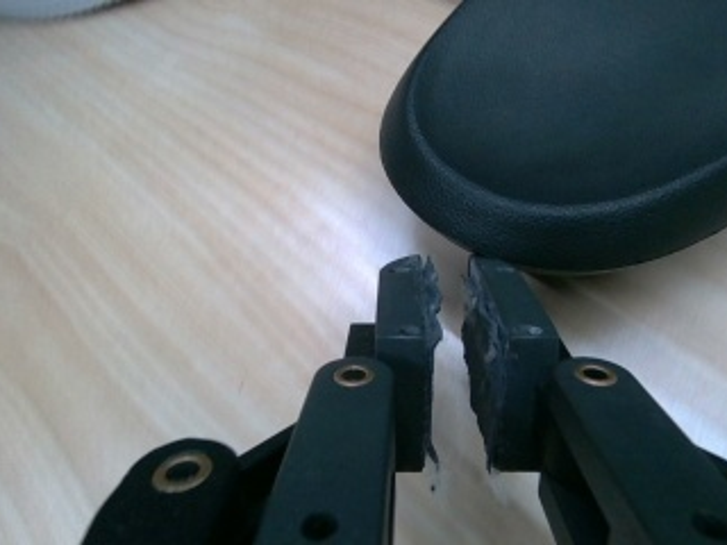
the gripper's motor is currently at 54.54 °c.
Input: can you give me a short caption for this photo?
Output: a black robot gripper with worn pads reaches toward a rounded black padded object on a wood-grain surface.
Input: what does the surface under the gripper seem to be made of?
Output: light wood or wood-look laminate
Input: What distance is there between the spot at pixel column 130, row 344 and the spot at pixel column 64, row 64 (m)? Format: JSON
Output: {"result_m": 0.147}
Input: Distance from the point located at column 632, row 126 to the spot at pixel column 280, row 144 (m)? Format: JSON
Output: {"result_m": 0.114}
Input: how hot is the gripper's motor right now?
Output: the gripper's motor is at 54.54 °c.
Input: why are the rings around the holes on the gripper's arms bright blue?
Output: they aren't blue, they're a brassy gold colour.
Input: What distance is the spot at pixel column 616, row 194 from the camera at (m)? Format: JSON
Output: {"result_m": 0.082}
